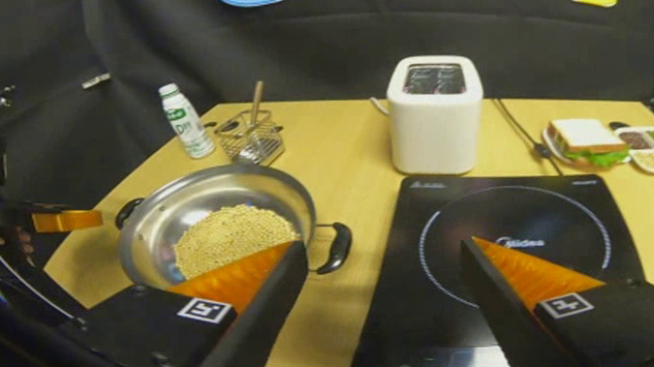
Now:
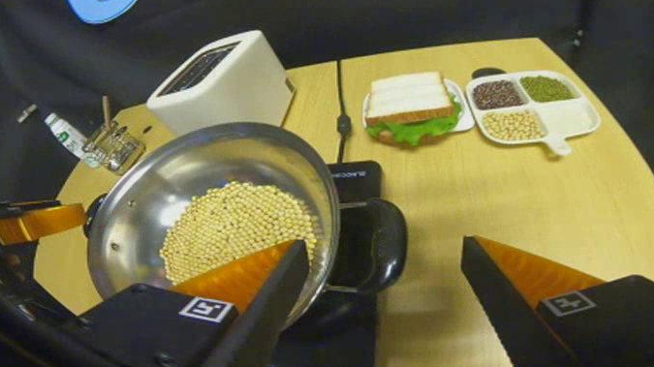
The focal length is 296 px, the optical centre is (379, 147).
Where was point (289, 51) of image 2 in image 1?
hidden
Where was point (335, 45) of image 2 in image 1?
hidden
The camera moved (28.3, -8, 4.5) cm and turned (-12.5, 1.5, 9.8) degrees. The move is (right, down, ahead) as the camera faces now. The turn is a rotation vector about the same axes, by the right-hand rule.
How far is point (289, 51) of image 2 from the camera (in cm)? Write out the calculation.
Same point in image 1: hidden, so can't triangulate
Depth by eye ≈ 63.9 cm
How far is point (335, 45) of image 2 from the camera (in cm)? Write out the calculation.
Same point in image 1: hidden, so can't triangulate
Depth by eye ≈ 63.8 cm
